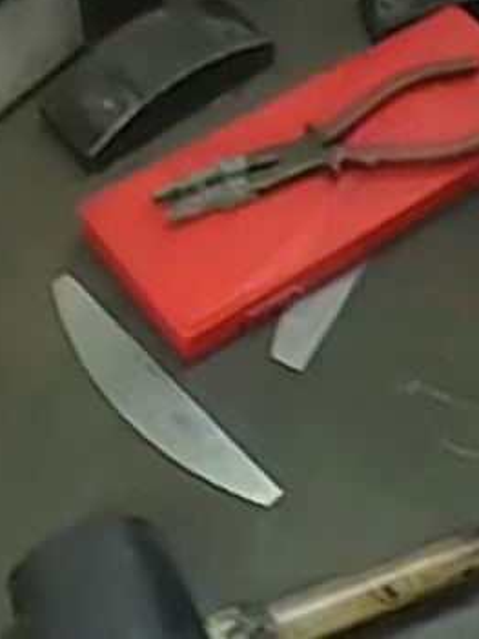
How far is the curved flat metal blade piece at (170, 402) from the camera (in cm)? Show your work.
Edge pixels: (51, 282), (271, 507)
Real span ≈ 14.9 cm
Apparent span = √((271 - 51)² + (507 - 282)²) = 315 px
Focal length ≈ 1280 px
Distance = focal length × real span / apparent span = 1280 × 14.9 / 315 = 60.5 cm
